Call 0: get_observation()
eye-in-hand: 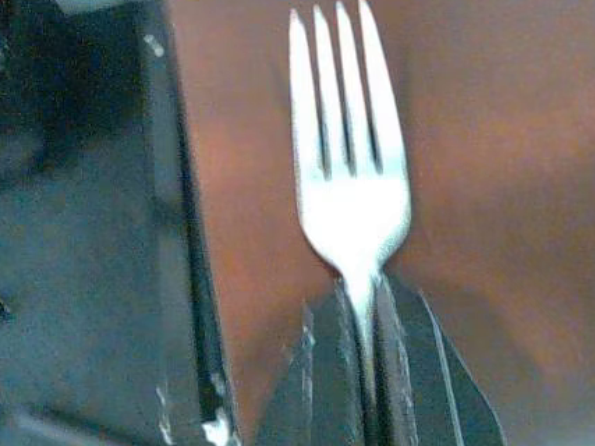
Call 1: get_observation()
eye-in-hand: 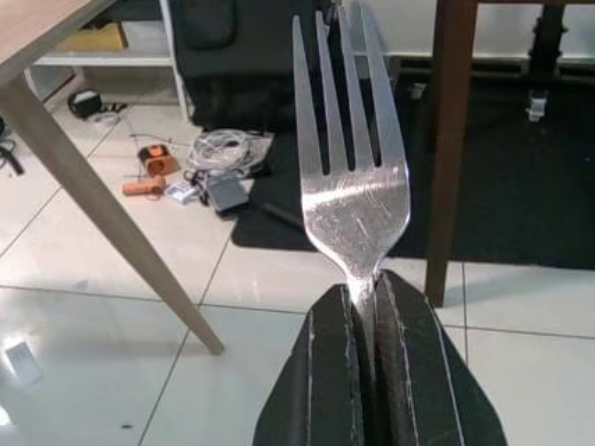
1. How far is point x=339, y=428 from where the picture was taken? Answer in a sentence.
It's roughly 0.070 meters from the lens.
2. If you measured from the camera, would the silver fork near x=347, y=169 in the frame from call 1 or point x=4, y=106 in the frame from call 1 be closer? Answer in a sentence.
The closer one is the silver fork near x=347, y=169 in the frame from call 1.
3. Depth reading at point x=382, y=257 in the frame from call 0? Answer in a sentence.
Point x=382, y=257 in the frame from call 0 sits about 0.112 meters away.
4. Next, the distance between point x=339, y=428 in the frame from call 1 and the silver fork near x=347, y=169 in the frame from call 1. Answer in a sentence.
It's about 0.069 meters.
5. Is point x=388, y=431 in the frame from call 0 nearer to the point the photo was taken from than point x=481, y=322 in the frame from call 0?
yes
